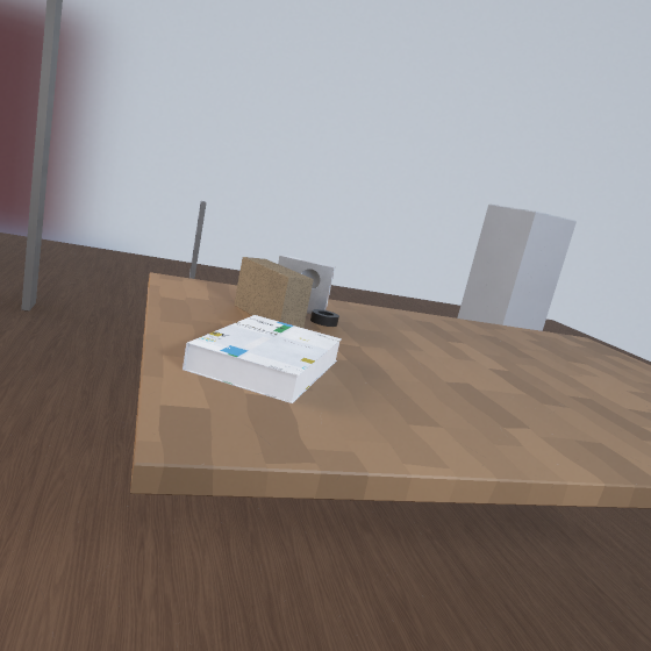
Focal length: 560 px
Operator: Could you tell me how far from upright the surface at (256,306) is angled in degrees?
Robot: Roughly 0 deg
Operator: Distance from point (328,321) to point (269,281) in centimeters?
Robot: Roughly 14.9 centimetres
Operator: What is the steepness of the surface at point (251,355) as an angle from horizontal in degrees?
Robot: Roughly 1 deg
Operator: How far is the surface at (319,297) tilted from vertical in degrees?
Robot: Roughly 0 deg
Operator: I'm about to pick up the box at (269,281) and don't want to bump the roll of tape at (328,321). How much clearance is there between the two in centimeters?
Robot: Roughly 6.4 centimetres
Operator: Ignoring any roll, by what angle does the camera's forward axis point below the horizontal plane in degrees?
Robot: Roughly 13 deg
